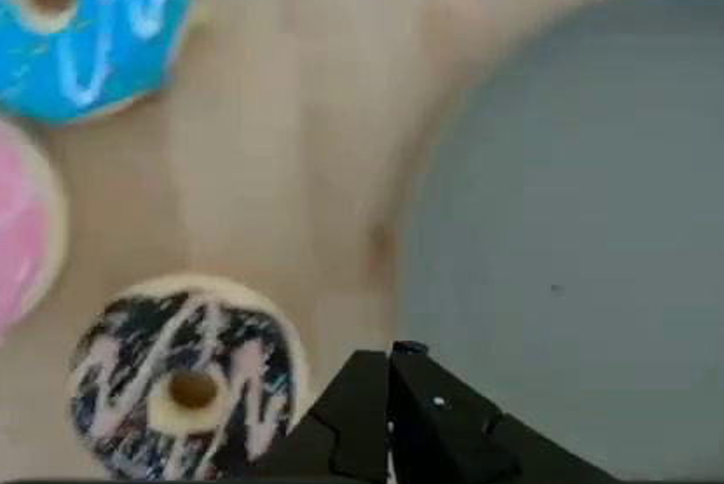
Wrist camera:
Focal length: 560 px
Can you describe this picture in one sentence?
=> Three donuts with colourful icing lie on a light wooden surface to the left of a large round grey plate, with the black gripper at the bottom edge.
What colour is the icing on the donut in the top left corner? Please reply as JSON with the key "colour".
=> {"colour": "blue"}
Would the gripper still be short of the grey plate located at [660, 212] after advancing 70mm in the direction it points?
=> yes
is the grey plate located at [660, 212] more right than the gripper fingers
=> yes
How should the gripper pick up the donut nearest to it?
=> Gently by its sides, without squeezing hard.
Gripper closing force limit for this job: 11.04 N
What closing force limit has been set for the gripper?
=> 11.04 N
